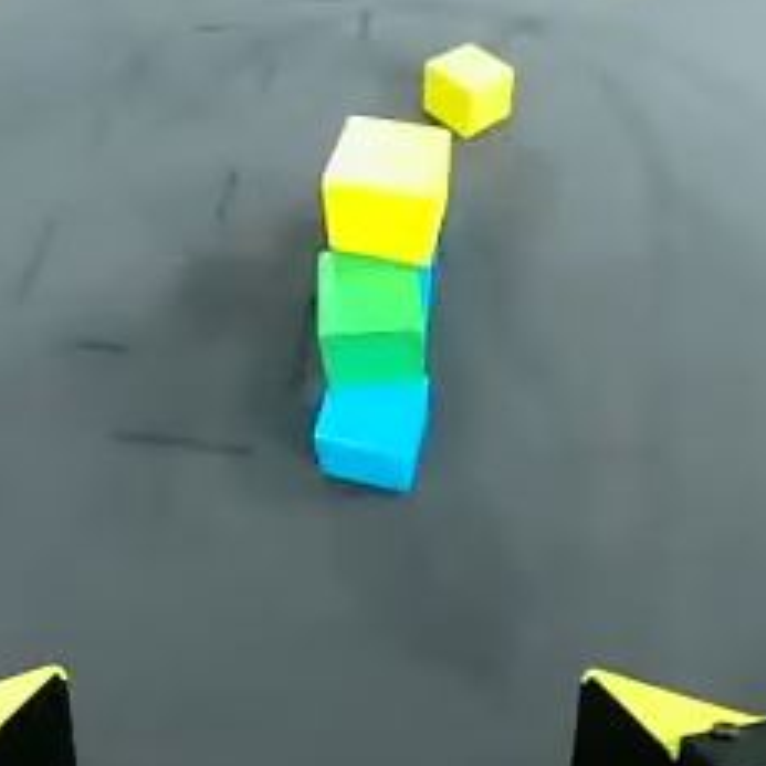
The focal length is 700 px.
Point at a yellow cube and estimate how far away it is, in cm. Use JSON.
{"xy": [389, 170], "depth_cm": 17.9}
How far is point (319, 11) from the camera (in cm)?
37.3
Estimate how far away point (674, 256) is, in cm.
26.9
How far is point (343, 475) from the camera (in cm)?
23.0
